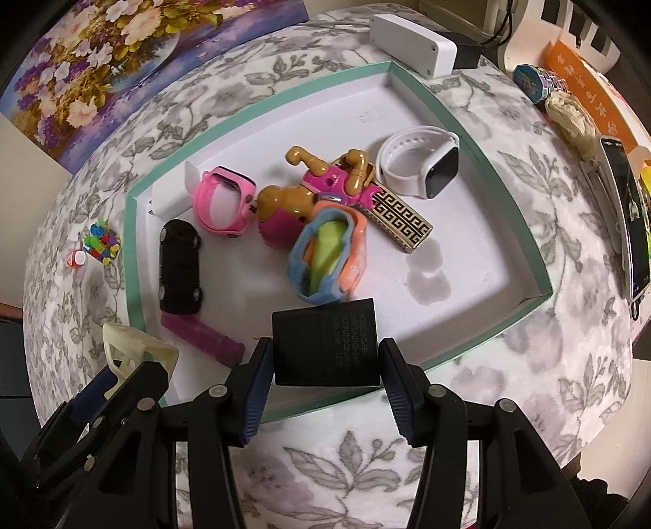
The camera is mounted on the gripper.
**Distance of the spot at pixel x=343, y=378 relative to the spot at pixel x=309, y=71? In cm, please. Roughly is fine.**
29 centimetres

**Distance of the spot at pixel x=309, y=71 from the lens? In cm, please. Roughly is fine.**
20 centimetres

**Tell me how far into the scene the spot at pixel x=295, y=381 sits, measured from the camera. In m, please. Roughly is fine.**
0.11 metres

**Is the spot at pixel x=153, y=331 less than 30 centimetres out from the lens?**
Yes

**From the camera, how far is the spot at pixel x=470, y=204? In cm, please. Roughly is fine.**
15 centimetres

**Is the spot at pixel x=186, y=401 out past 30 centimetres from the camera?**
No

